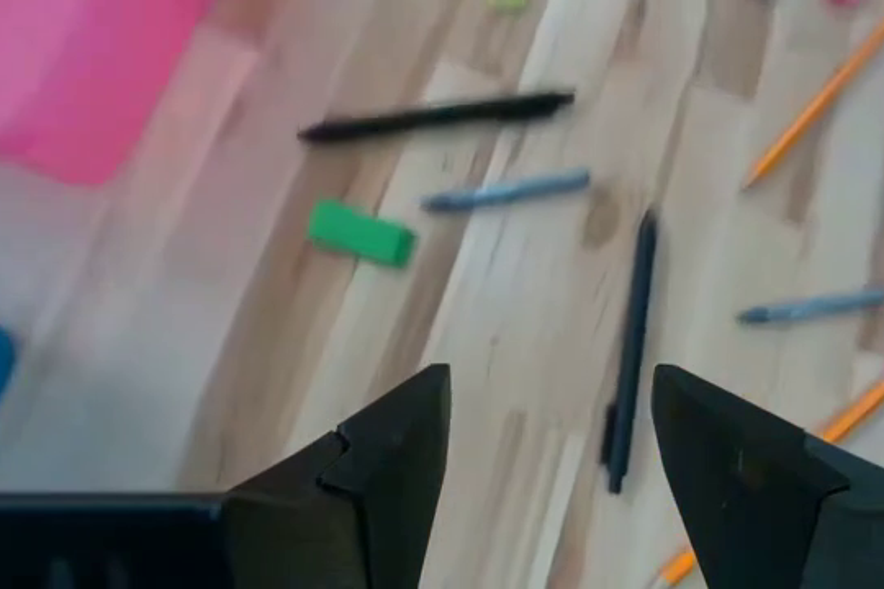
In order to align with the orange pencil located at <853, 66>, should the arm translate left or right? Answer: right
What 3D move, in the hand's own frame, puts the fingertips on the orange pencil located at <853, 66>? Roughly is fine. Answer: right: 0.20 m, up: 0.08 m, forward: 0.25 m
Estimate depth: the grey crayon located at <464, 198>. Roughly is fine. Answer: approx. 0.27 m
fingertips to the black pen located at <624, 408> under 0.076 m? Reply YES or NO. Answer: NO
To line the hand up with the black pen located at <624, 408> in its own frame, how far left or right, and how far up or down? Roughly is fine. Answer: right: 0.04 m, down: 0.08 m
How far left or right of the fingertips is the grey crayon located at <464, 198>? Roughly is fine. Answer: left: 0.04 m
